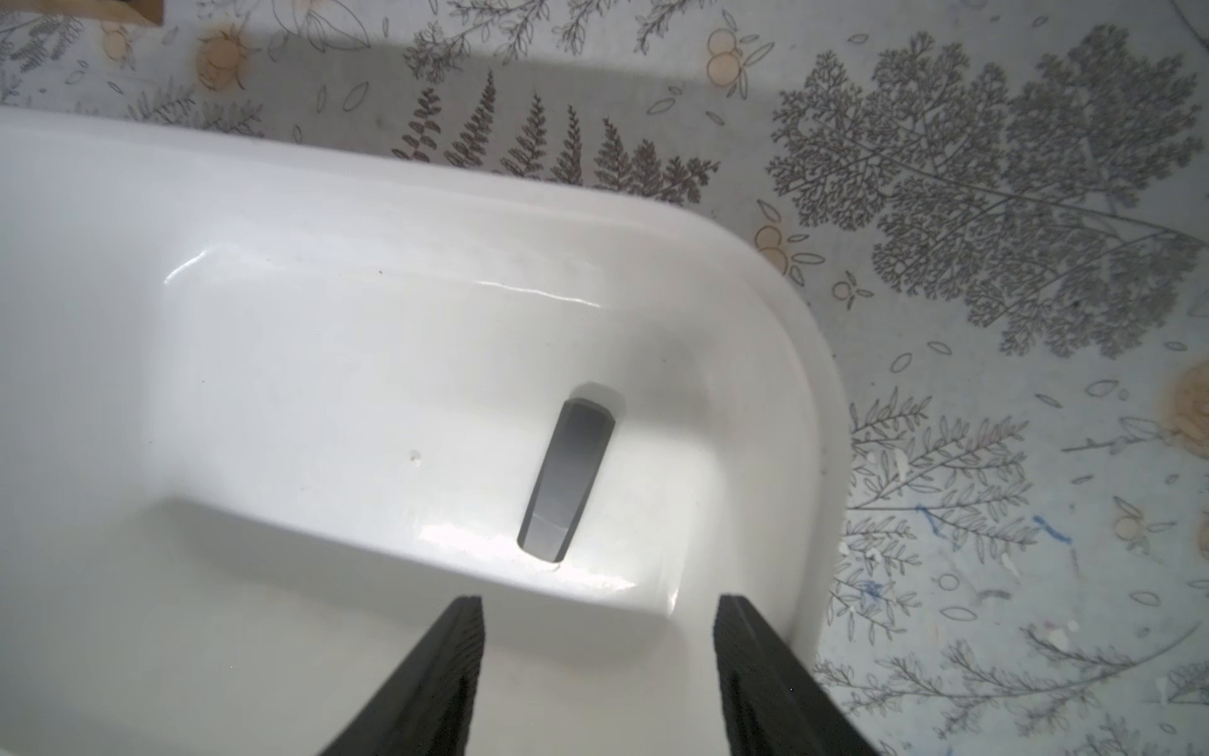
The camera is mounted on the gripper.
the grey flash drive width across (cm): 1.9
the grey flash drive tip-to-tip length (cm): 5.9
